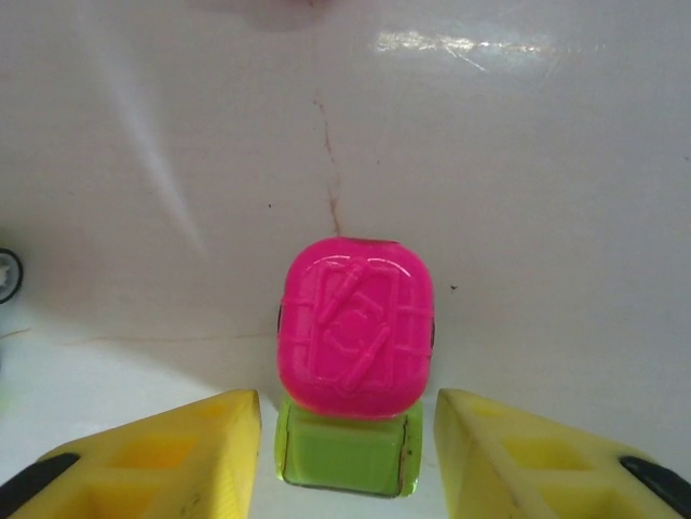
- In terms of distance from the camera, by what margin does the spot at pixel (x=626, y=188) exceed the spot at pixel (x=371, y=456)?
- about 2.5 centimeters
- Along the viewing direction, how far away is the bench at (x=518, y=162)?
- about 9.9 centimeters
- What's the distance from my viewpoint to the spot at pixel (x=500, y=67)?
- about 9.9 centimeters
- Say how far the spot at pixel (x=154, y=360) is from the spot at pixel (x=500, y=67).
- about 10.6 centimeters
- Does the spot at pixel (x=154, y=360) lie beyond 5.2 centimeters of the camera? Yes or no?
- yes
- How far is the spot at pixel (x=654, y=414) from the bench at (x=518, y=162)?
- about 6.6 centimeters
